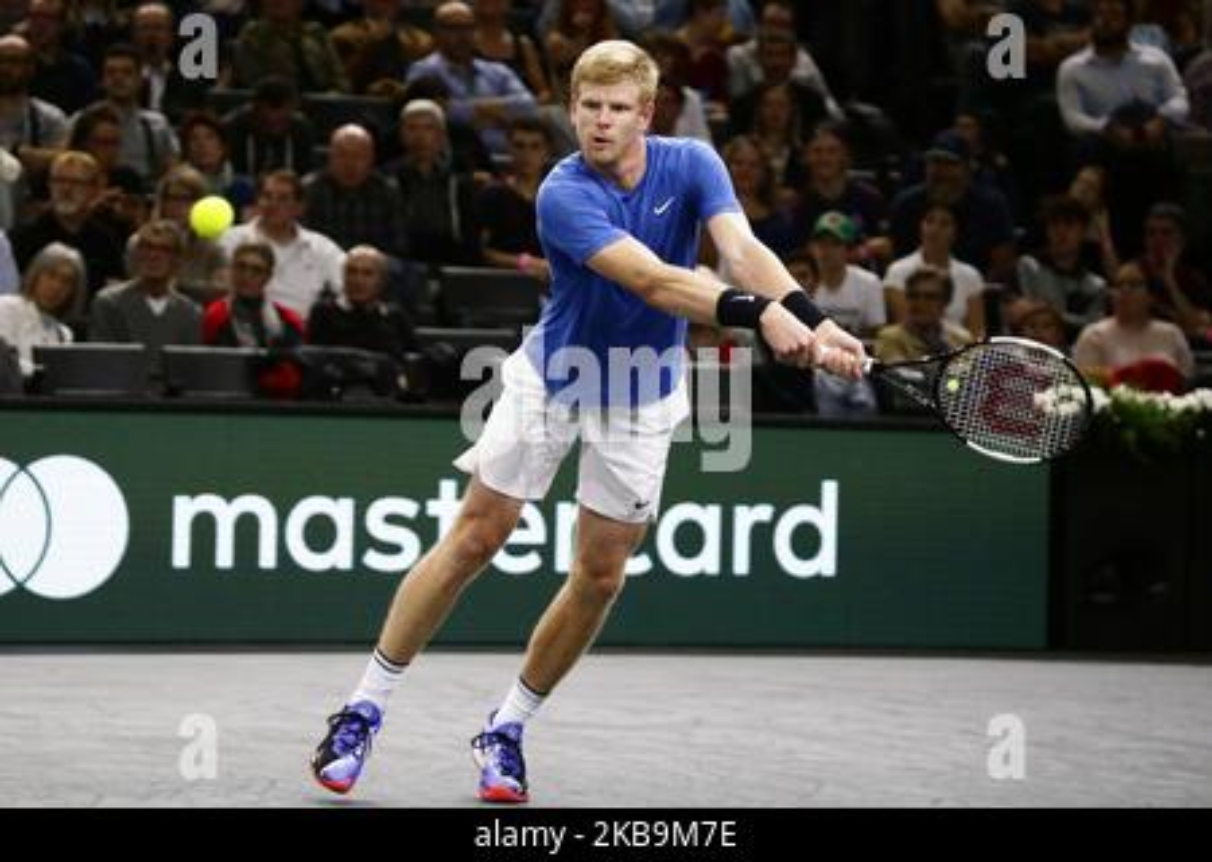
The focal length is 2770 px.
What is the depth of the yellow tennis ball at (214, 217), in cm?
1390.6
